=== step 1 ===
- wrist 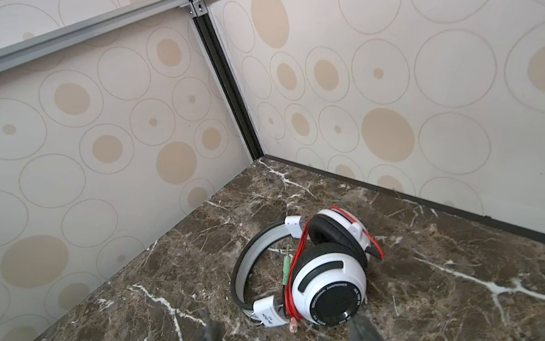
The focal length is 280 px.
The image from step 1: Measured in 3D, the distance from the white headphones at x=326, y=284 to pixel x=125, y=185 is 545 mm.
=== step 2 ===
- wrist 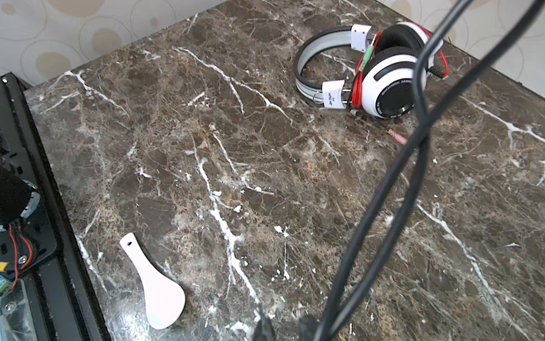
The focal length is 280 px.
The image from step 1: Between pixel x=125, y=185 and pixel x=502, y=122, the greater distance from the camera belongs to pixel x=125, y=185.
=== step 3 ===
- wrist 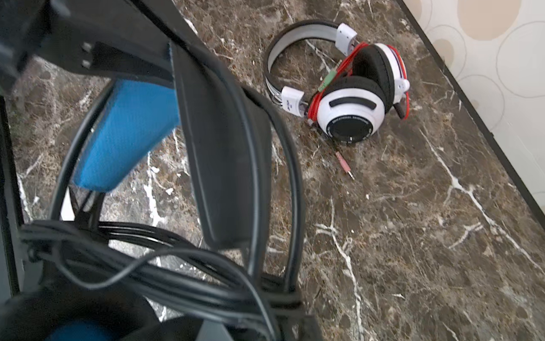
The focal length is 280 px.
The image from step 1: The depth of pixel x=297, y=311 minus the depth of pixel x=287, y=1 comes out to -148 mm.
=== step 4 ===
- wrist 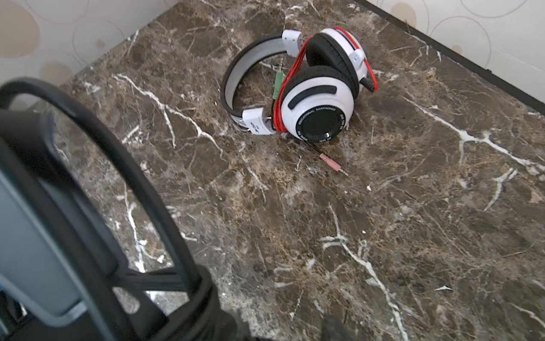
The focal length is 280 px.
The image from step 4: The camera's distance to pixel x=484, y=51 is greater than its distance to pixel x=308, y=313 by 91 mm.
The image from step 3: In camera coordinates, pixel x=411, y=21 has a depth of 552 mm.
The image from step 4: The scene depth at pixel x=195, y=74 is 531 mm.
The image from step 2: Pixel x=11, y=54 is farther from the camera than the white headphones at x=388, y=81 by 177 mm.
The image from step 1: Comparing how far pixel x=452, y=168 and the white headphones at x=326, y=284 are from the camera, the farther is pixel x=452, y=168.
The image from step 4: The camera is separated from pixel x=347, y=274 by 337 mm.
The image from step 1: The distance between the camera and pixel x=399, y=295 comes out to 378 mm.
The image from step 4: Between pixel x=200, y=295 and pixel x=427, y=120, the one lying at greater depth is pixel x=427, y=120.
